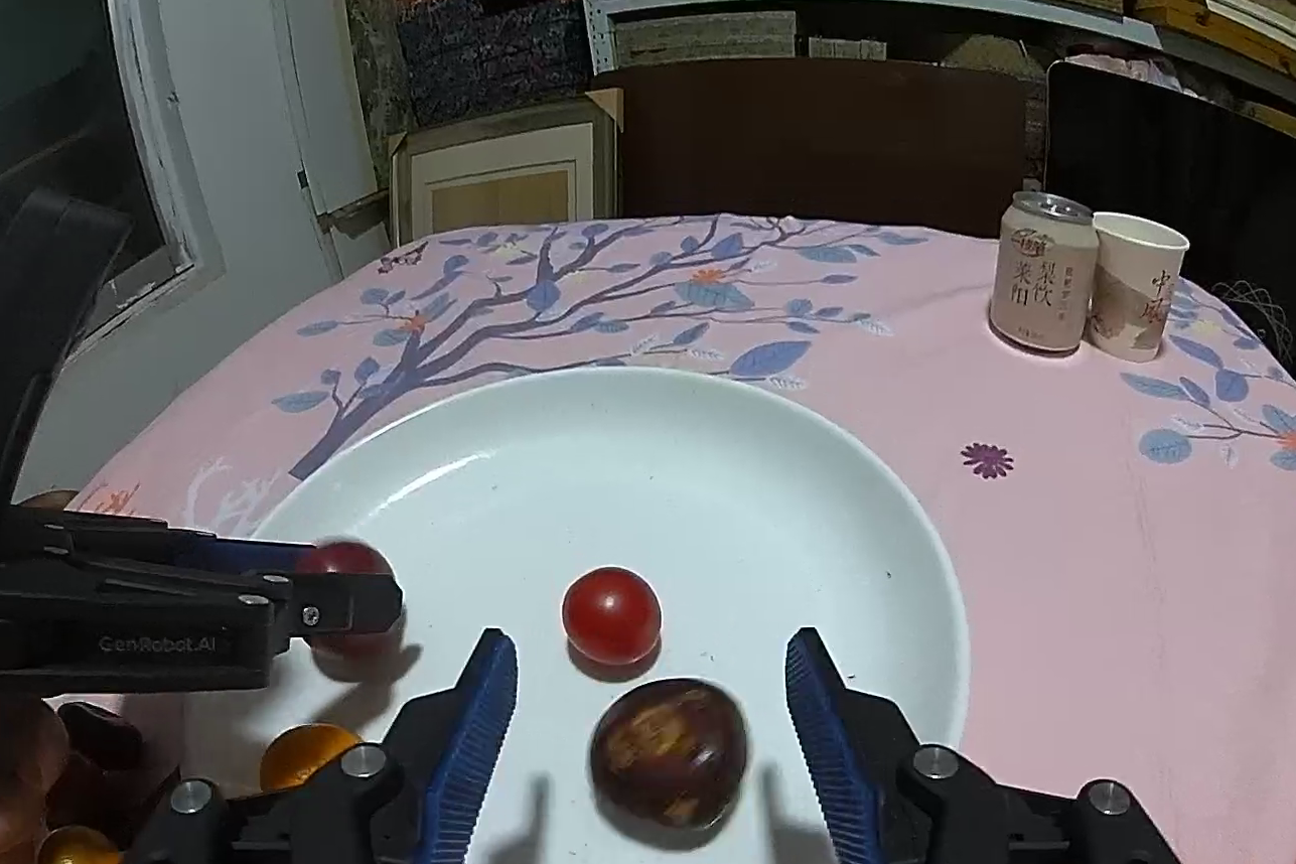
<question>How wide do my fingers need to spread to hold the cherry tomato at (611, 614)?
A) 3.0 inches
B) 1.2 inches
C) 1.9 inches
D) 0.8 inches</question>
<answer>B</answer>
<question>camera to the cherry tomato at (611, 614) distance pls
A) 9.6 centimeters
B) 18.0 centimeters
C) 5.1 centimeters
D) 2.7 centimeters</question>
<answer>B</answer>
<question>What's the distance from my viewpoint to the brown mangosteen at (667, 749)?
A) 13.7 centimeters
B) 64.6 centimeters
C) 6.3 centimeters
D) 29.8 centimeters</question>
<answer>A</answer>
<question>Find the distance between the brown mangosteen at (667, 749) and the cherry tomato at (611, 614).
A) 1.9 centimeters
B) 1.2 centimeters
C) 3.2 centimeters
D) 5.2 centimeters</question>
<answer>D</answer>
